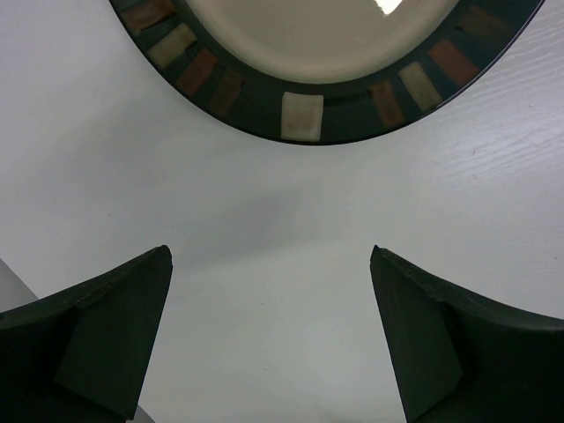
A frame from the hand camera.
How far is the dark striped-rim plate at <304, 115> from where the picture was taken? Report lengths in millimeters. About 199 millimeters
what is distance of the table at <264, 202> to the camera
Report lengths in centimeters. About 24.8 centimeters
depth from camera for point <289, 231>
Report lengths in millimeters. About 258 millimeters
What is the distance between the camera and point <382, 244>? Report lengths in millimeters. About 256 millimeters
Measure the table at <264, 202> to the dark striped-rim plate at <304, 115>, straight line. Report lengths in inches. About 2.9 inches
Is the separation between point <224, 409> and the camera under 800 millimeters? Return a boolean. True
